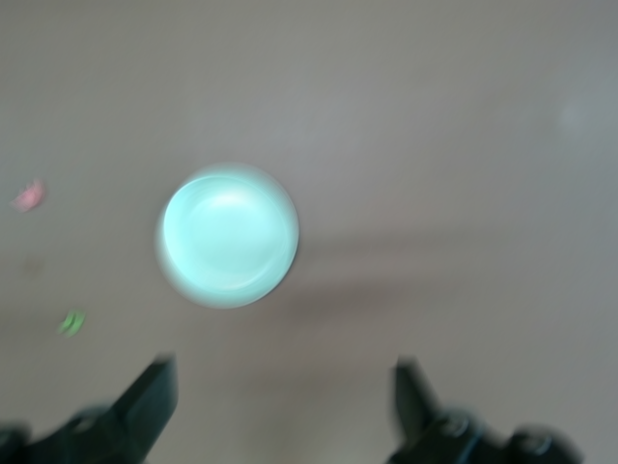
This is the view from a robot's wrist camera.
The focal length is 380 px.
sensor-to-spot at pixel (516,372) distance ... 59.0 centimeters
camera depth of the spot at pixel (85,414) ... 10.6 centimeters
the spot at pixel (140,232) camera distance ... 57.4 centimeters
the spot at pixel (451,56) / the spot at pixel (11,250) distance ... 73.0 centimeters
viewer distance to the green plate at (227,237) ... 56.9 centimeters
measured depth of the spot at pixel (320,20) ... 52.8 centimeters
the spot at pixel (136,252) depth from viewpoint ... 57.9 centimeters
